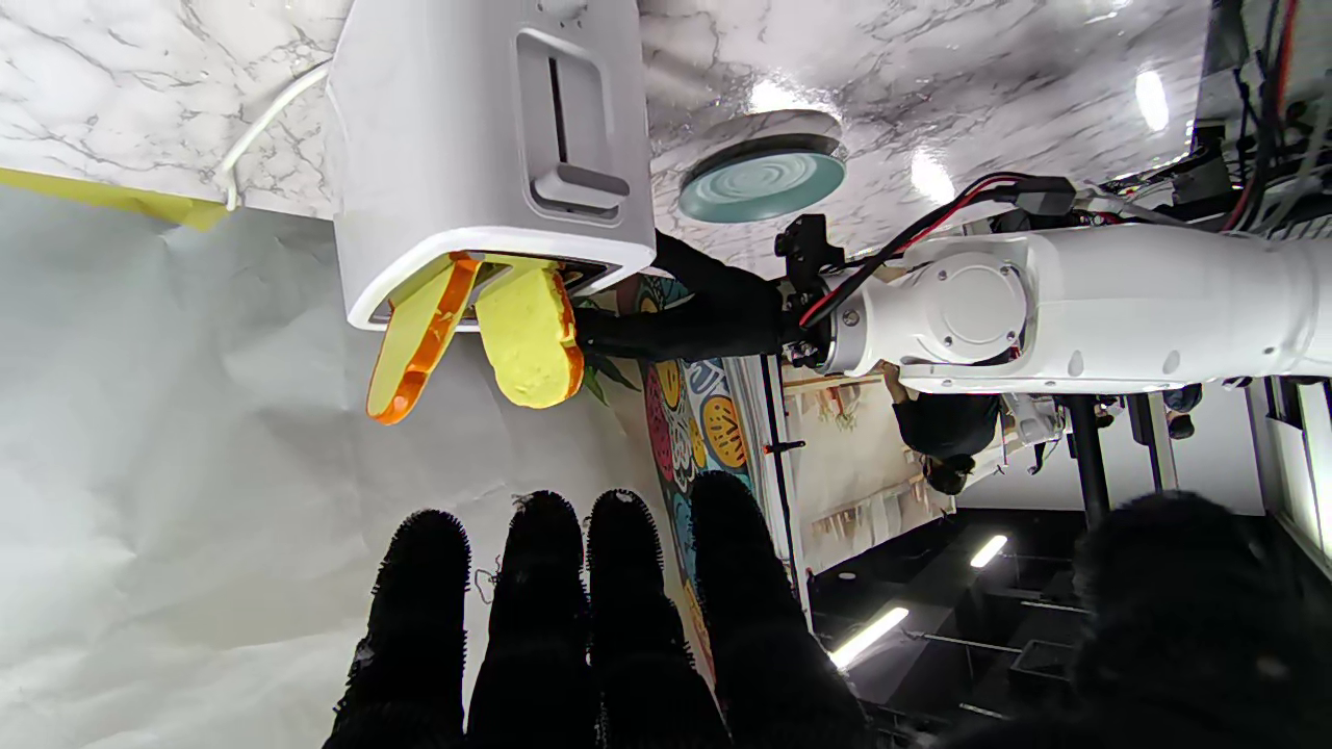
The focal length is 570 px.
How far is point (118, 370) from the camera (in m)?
0.681
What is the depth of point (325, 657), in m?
0.743
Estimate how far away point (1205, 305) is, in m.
0.335
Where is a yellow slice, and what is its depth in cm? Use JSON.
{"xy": [423, 324], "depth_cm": 30.0}
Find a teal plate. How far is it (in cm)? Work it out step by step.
Pixel: (756, 188)
Opposite edges: (680, 205), (844, 169)
Apparent size = √((844 - 680)² + (205 - 169)²) = 168 px
Actual size ≈ 17.9 cm
Distance = focal length · actual size / apparent size = 570 · 17.9 / 168 = 60.7 cm
